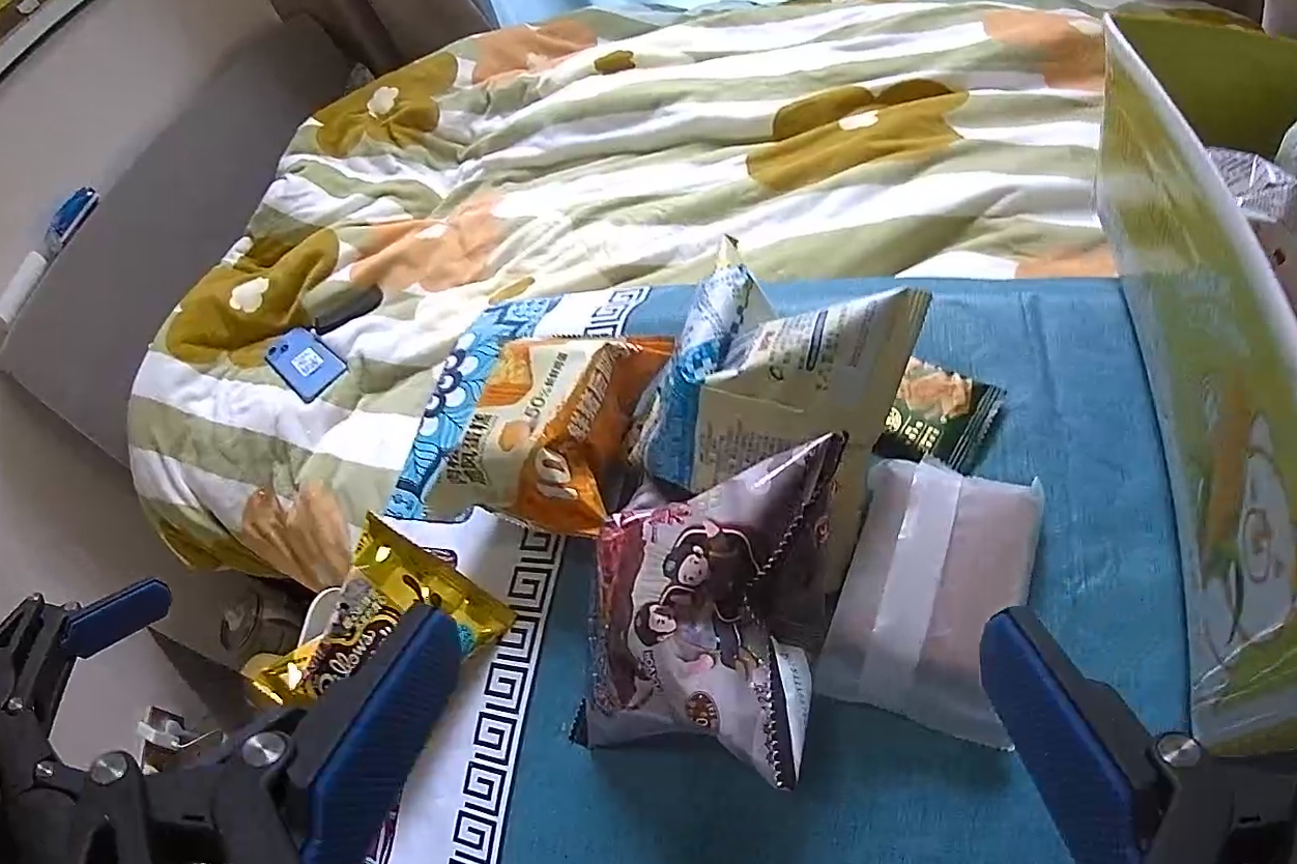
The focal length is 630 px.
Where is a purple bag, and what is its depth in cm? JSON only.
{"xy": [715, 599], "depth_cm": 17.3}
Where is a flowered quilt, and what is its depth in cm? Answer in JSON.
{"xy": [673, 143], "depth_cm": 76.1}
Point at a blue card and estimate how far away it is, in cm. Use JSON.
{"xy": [306, 361], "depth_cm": 69.3}
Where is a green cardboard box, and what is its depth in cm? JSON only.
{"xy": [1222, 392], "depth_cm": 15.1}
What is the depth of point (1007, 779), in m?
0.170
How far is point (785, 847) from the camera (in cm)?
18.1
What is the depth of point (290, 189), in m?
0.782
